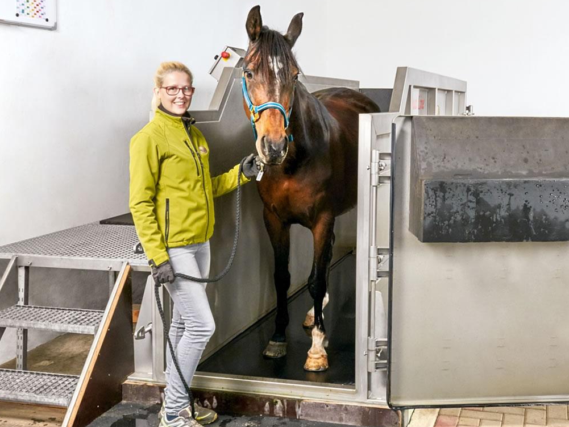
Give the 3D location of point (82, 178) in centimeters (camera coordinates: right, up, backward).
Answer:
(-123, 21, -423)

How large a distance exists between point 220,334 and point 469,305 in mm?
1437

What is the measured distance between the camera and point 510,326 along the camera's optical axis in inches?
109

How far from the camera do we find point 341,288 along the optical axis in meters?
4.89

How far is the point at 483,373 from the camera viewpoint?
280 cm

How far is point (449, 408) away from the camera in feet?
10.1

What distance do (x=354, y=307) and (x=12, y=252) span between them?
209 centimetres

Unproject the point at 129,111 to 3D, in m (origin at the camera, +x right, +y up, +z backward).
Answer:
(-1.05, 0.69, -4.73)

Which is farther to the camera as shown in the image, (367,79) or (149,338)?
(367,79)

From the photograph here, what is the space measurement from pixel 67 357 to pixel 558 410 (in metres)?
2.55

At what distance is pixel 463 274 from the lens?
8.95 feet

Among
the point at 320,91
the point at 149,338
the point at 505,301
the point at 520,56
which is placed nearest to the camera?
the point at 505,301

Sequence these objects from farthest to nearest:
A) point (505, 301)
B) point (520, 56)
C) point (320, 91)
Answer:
1. point (520, 56)
2. point (320, 91)
3. point (505, 301)

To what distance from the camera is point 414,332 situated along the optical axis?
9.06 feet

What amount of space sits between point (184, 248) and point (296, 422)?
3.00ft

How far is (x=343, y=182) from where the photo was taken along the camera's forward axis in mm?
3500

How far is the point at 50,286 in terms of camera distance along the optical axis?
4005mm

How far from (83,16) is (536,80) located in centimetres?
642

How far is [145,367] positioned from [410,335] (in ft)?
4.21

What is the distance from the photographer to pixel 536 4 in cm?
873

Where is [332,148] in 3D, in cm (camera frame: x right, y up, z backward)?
(23, 32, -337)

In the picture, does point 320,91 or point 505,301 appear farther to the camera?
point 320,91

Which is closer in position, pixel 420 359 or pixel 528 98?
pixel 420 359
